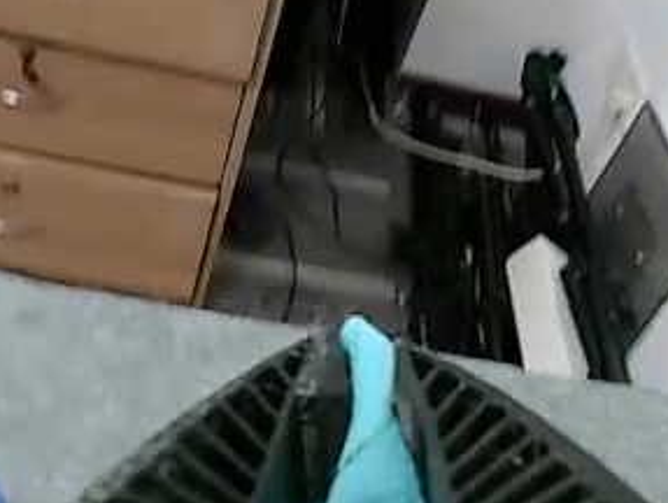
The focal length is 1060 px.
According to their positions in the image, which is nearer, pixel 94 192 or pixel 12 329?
pixel 12 329

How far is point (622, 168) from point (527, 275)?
0.662ft

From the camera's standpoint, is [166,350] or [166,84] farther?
[166,84]

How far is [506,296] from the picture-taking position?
4.998 feet

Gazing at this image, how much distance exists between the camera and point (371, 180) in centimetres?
182.5

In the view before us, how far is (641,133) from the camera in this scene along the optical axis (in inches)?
54.78

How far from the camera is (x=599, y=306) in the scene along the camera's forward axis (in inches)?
54.70

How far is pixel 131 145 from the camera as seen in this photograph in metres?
1.395

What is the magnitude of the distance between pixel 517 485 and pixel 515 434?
0.010 meters

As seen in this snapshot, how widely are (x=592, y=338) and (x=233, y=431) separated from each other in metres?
1.303

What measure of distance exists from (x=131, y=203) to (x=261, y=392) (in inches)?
53.47

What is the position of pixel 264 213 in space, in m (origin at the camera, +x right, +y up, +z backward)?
(-0.112, 0.062, -1.718)

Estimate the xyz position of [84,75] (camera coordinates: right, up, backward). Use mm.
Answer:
(-307, 218, -1325)

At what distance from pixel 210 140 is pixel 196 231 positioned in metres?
0.151

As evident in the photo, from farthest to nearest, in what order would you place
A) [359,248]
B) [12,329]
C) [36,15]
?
[359,248]
[36,15]
[12,329]

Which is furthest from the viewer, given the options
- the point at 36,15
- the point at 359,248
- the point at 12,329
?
the point at 359,248

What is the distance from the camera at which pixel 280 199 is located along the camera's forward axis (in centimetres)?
174.8

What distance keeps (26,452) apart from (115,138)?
0.913 m

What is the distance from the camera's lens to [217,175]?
4.700 ft

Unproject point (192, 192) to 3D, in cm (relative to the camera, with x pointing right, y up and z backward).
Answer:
(-19.1, 8.1, -144.3)

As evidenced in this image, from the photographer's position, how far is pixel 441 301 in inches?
60.91

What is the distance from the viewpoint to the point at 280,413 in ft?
0.377

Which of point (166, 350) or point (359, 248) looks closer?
point (166, 350)
